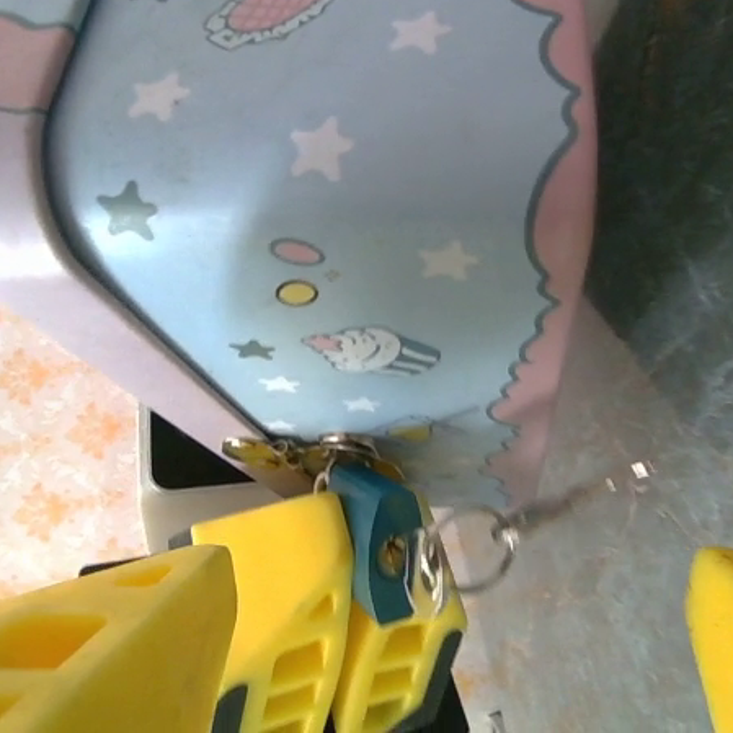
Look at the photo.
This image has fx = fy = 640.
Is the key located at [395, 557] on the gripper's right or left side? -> left
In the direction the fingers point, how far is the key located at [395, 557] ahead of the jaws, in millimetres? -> 20
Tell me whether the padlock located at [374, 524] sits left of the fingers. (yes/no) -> yes
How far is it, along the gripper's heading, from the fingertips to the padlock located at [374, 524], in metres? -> 0.02
